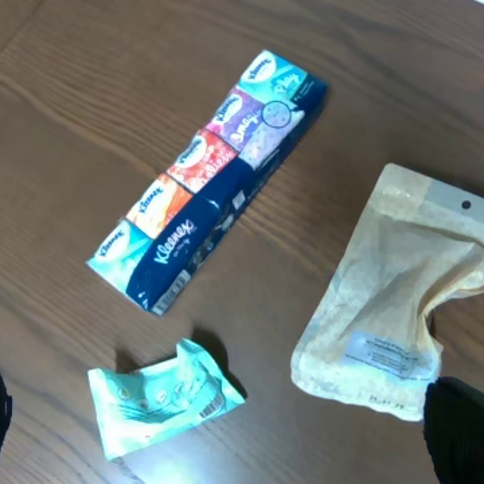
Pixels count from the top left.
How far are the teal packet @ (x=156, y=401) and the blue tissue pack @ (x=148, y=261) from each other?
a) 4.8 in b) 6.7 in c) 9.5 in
a
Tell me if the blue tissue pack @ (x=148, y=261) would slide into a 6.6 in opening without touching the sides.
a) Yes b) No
a
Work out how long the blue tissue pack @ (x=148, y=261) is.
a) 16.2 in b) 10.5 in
b
